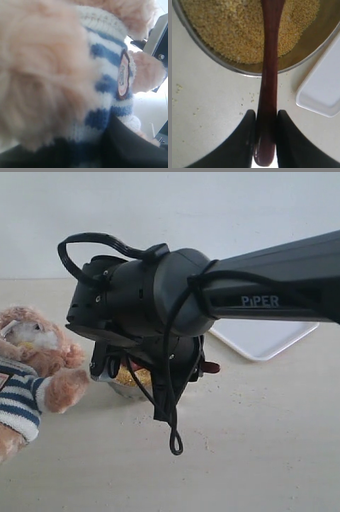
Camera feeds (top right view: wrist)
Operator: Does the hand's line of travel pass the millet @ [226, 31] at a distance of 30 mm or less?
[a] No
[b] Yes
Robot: a
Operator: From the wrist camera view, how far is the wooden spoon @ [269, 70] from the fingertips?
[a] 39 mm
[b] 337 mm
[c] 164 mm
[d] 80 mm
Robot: a
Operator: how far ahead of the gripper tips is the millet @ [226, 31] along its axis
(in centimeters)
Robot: 1.2 cm.
